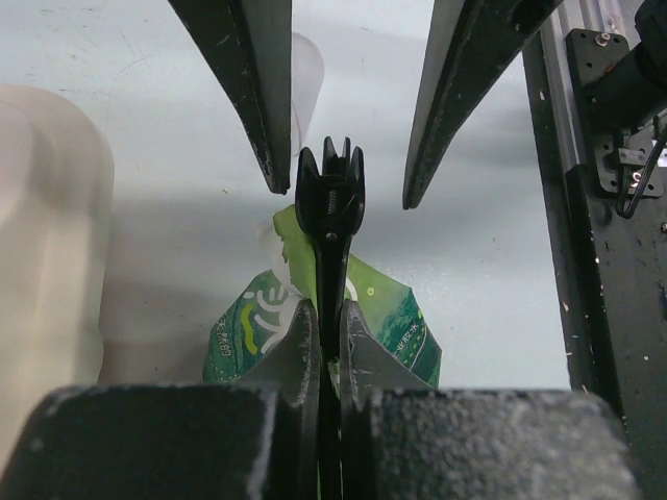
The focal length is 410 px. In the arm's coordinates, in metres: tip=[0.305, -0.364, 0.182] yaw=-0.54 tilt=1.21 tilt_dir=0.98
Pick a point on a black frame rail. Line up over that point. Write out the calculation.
Black frame rail: pixel (604, 261)
Where the gripper would land: (332, 301)
Gap right in the picture ≈ 0.269 m
Gap up in the picture ≈ 0.077 m
Picture right, in the arm's axes = (cos(yaw), sin(yaw)) = (cos(-0.54), sin(-0.54)) = (0.858, -0.514)
Picture up, in the arm's axes = (-sin(yaw), cos(yaw)) = (0.514, 0.858)
Move = gap right × picture right + gap up × picture up = 0.269 × (0.858, -0.514) + 0.077 × (0.514, 0.858) = (0.270, -0.072) m
New position = tip + move = (0.305, -0.364) + (0.270, -0.072) = (0.575, -0.436) m
Length of the move = √(0.270² + (-0.072)²) = 0.279 m
Lined up to begin with (within 0.02 m)? 0.279 ≥ 0.02, so no
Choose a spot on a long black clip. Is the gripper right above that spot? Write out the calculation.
Long black clip: pixel (330, 199)
Where the gripper would land: (332, 301)
Gap right in the picture ≈ -0.002 m
Gap up in the picture ≈ 0.035 m
Picture right, in the arm's axes = (cos(yaw), sin(yaw)) = (cos(-0.54), sin(-0.54)) = (0.858, -0.514)
Picture up, in the arm's axes = (-sin(yaw), cos(yaw)) = (0.514, 0.858)
Move = gap right × picture right + gap up × picture up = -0.002 × (0.858, -0.514) + 0.035 × (0.514, 0.858) = (0.016, 0.031) m
New position = tip + move = (0.305, -0.364) + (0.016, 0.031) = (0.321, -0.333) m
Length of the move = √(0.016² + 0.031²) = 0.035 m
Lined up (within 0.02 m)? 0.035 ≥ 0.02, so no
